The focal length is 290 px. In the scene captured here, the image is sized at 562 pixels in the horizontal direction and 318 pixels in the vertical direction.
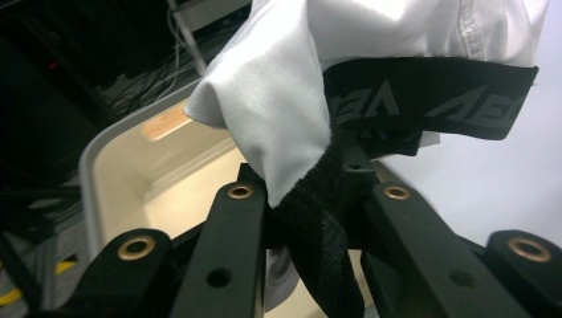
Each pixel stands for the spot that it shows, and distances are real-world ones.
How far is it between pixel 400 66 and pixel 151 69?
2.04 meters

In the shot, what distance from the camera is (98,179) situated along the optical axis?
0.853 feet

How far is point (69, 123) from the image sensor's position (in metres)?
1.23

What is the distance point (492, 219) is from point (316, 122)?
0.787 ft

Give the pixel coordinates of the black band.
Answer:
(430, 100)

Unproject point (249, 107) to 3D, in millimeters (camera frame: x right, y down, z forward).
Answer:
(-8, -13, 76)

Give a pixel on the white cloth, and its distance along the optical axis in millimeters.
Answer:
[279,100], 77 millimeters

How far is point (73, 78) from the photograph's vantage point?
118.5cm

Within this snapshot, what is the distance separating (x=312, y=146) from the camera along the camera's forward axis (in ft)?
0.26

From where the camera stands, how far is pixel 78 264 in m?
1.10

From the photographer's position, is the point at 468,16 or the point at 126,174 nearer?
the point at 468,16

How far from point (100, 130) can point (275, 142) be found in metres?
1.55

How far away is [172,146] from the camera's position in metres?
0.33

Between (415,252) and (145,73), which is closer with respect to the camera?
(415,252)

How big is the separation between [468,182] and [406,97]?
0.20 meters

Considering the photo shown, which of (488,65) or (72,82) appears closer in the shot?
(488,65)

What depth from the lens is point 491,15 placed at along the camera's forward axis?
110mm

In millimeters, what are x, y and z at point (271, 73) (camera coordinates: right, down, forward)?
(-3, -23, 76)

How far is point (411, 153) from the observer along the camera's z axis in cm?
15.9
